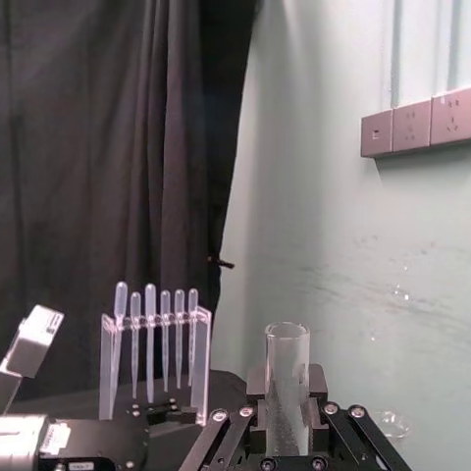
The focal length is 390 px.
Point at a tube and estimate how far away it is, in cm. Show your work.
Position in the image: (293, 439)
Endpoints: (265, 389), (308, 389)
Apparent size = 308 − 265 = 43 px
Physical size ≈ 1.7 cm
Distance = focal length × physical size ÷ apparent size = 390 × 1.7 ÷ 43 = 15.4 cm
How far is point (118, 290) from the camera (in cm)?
54.4
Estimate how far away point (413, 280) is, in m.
0.763
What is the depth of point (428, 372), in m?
0.721
